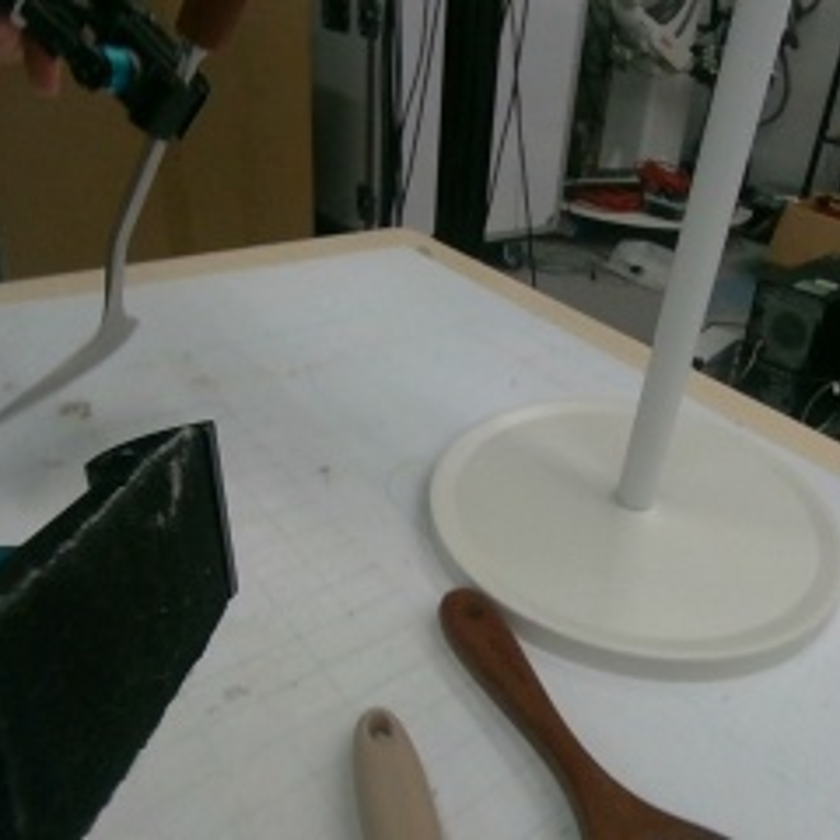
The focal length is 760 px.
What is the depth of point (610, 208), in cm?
284.2
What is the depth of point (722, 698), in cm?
29.7
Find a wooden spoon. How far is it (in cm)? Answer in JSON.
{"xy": [477, 649], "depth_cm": 29.2}
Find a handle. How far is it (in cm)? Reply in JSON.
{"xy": [397, 806], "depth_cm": 23.0}
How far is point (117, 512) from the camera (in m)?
0.069
